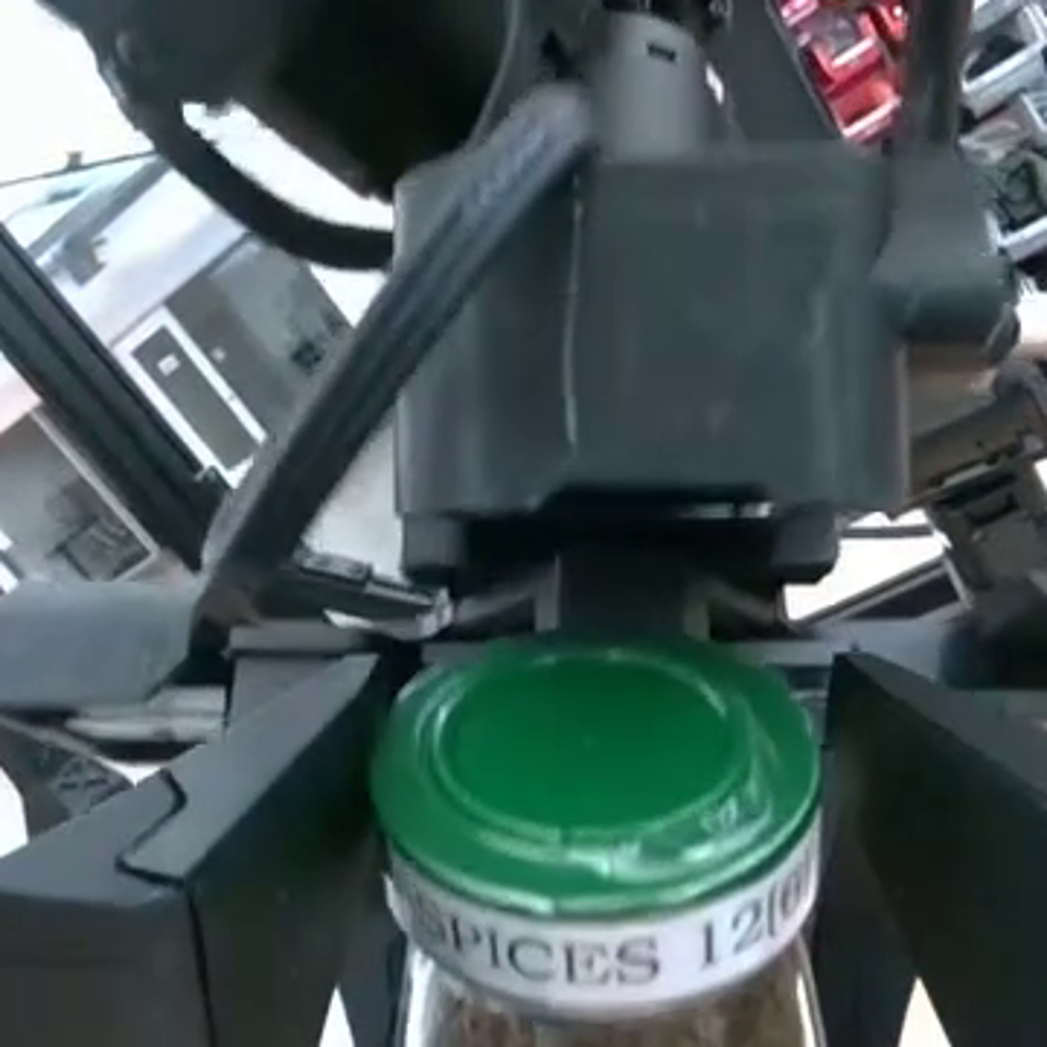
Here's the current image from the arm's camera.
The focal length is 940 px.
**Estimate the actual length of the green lid at (597,769). Report lengths in centimeters. Roughly is fine.**
I'd guess 4 cm.

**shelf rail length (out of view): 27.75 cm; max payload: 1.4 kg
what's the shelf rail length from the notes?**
27.75 cm

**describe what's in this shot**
A dark gripper's jaws sit on either side of a green-topped jar with a printed white label, with a tilted view of a room behind.

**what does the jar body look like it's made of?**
Clear glass or plastic

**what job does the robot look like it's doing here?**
Gripping or releasing a jar

